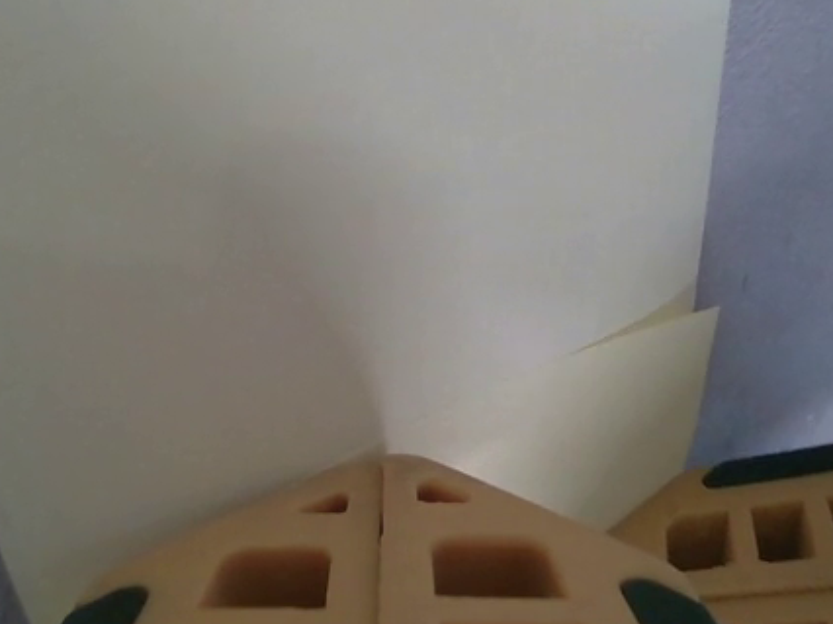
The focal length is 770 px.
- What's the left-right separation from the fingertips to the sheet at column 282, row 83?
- Left: 9 mm
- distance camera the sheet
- 71 mm
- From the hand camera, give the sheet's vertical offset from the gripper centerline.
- Up: 52 mm
